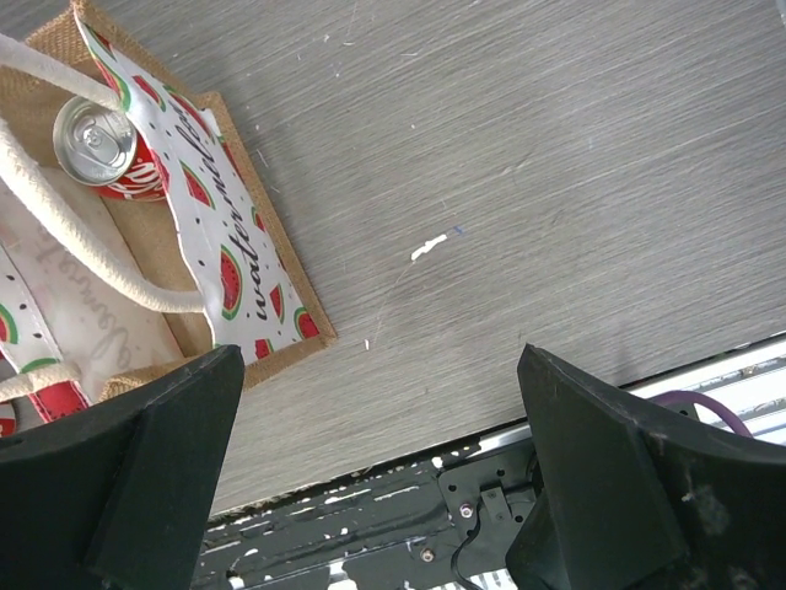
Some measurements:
To center the gripper on the bag handle seen at (20, 172), go left or right?
left
so is the can left of the tool tip or what
Write 1 for yes and 0 for no.
1
Along the approach direction, how far is the bag handle seen at (20, 172) past the fingertips? I need it in centimeters.
4.0
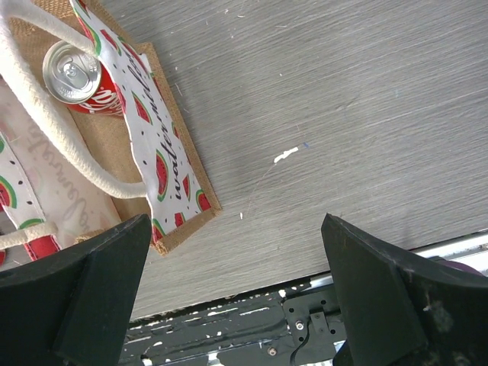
To center the gripper on the bag handle seen at (16, 72), go left or right?
left
so is the can left of the tool tip or what
Write 1 for yes and 0 for no.
1
Along the approach direction, how far is the bag handle seen at (16, 72) past the fingertips? I need it in centimeters.
2.6
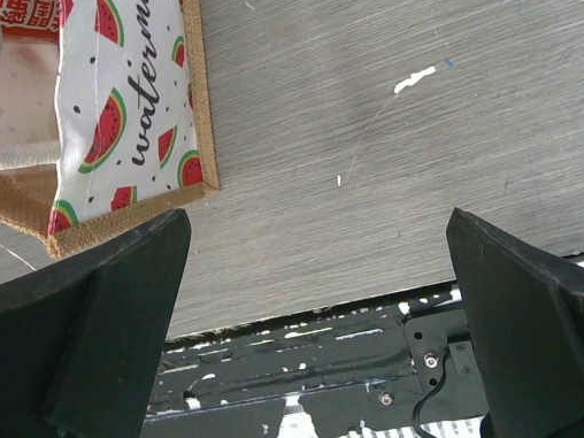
To center the gripper on the canvas bag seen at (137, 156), go left or right?
left
Along the approach direction, how far is the canvas bag past the fingertips? I need it in centimeters.
9.7
